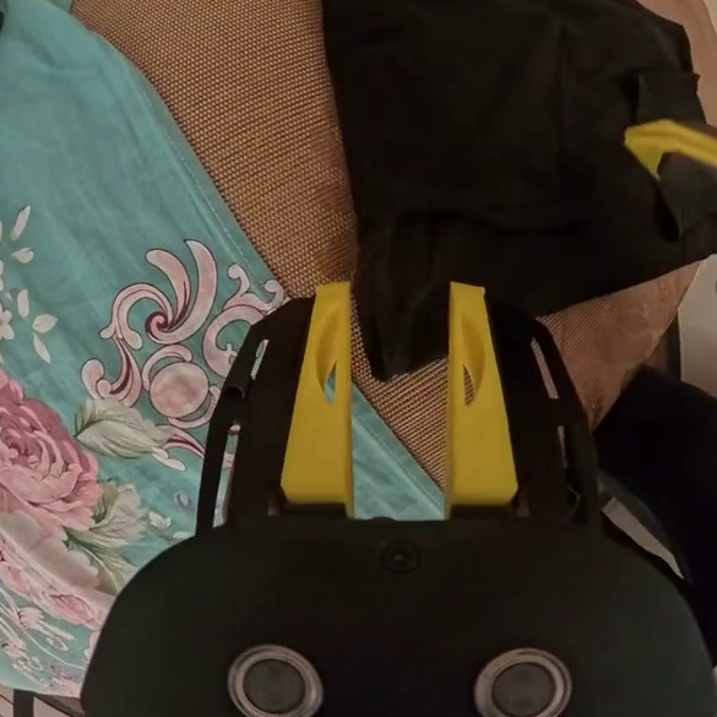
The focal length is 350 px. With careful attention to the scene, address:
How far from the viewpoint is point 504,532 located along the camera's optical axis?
54 millimetres

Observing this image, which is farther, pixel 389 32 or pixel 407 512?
pixel 407 512

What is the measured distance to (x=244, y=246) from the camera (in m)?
0.22

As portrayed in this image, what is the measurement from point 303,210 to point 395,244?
0.226 feet

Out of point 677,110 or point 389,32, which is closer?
point 389,32

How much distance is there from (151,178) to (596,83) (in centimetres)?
43.2

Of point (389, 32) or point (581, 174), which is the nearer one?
point (389, 32)

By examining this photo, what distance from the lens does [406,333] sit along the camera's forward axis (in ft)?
0.82

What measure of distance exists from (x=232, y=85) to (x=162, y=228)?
0.351 feet

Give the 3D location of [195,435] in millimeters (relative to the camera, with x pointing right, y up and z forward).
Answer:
(-116, -57, 236)

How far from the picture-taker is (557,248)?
269mm

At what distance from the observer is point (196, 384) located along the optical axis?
0.747 ft

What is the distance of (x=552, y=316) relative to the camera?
290mm

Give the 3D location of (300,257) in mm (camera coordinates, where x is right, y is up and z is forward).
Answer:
(-40, 67, 229)

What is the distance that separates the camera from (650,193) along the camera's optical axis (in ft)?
0.96

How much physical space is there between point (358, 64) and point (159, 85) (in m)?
0.14

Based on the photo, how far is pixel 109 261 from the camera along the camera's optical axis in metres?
0.19

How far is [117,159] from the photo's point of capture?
0.17 metres

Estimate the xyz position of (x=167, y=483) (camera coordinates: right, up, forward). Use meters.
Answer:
(-0.149, -0.101, 0.246)

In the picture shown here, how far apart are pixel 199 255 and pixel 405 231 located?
0.14 metres

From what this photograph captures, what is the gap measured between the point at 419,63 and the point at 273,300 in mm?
205
